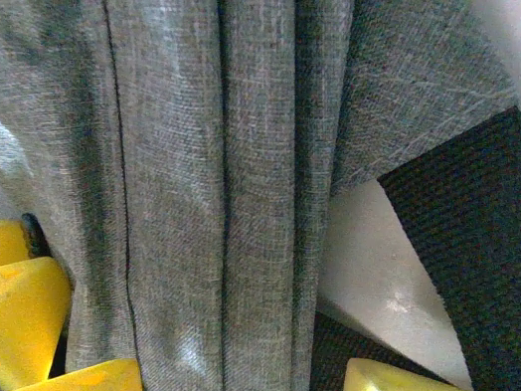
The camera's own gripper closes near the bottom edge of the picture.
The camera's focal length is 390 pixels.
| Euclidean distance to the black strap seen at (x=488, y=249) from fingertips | 6.0 cm |
